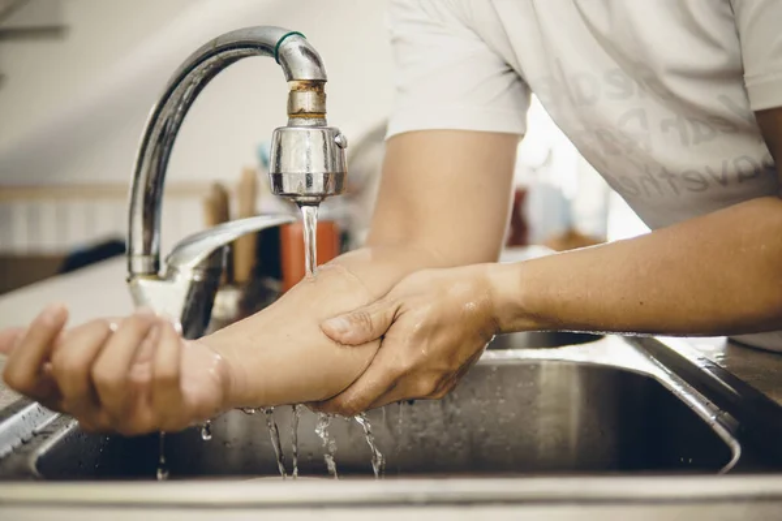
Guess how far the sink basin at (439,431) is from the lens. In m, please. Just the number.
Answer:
0.86
